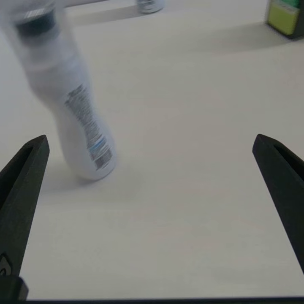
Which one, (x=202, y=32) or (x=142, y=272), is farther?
(x=202, y=32)

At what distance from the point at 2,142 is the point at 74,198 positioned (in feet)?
0.44

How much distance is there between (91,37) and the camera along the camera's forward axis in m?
0.45

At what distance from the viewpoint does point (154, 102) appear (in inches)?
12.70

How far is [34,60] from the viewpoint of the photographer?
16.4cm

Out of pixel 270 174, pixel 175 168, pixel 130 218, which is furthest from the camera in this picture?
pixel 175 168

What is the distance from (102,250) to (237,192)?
121 millimetres

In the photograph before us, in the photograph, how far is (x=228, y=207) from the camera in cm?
22.5

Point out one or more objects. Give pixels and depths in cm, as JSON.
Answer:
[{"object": "white bottle", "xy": [71, 106], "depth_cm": 19.1}]

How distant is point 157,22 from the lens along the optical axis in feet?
1.50

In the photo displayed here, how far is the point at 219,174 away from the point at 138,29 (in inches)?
12.25

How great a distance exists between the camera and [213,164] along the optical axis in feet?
0.83

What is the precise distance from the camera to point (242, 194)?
0.759ft

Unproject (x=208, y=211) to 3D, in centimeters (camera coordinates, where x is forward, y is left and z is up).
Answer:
(22.4, -4.6, -4.8)

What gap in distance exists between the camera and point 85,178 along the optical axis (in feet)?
0.83

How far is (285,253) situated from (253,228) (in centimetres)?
2.6

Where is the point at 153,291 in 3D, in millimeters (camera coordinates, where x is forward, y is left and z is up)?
(189, -1, -98)

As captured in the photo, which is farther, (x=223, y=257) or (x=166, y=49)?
(x=166, y=49)
